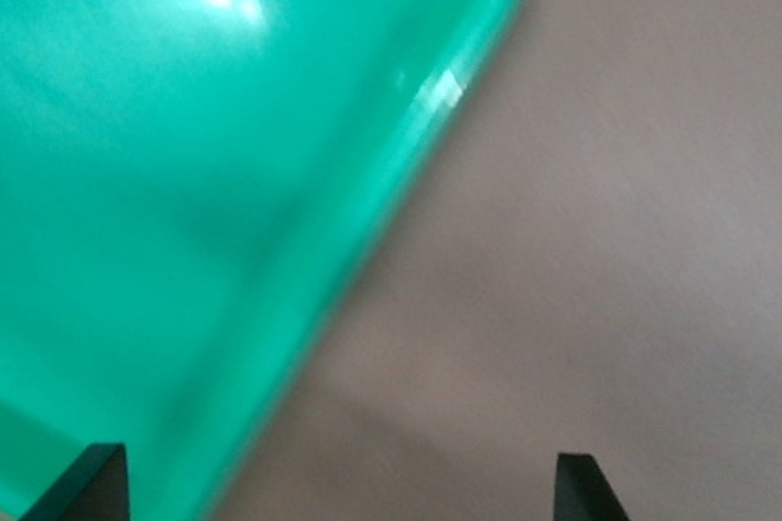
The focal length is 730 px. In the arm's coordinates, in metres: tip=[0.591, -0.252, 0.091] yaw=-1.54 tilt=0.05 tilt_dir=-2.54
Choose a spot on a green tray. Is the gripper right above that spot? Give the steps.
Green tray: at (139, 29)
Where the gripper would land: (352, 361)
Offset right in the picture ≈ -0.066 m
Offset up in the picture ≈ 0.115 m
Picture right, in the arm's axes = (cos(yaw), sin(yaw)) = (cos(-1.54), sin(-1.54)) = (0.031, -1.000)
Picture up, in the arm's axes = (-sin(yaw), cos(yaw)) = (1.000, 0.031)
Move = offset right · picture right + offset up · picture up = -0.066 · (0.031, -1.000) + 0.115 · (1.000, 0.031) = (0.113, 0.070) m
Target = tip + move = (0.591, -0.252) + (0.113, 0.070) = (0.704, -0.182) m
Distance to move = √(0.113² + 0.070²) = 0.133 m
Lined up (within 0.02 m)? 0.133 ≥ 0.02, so no
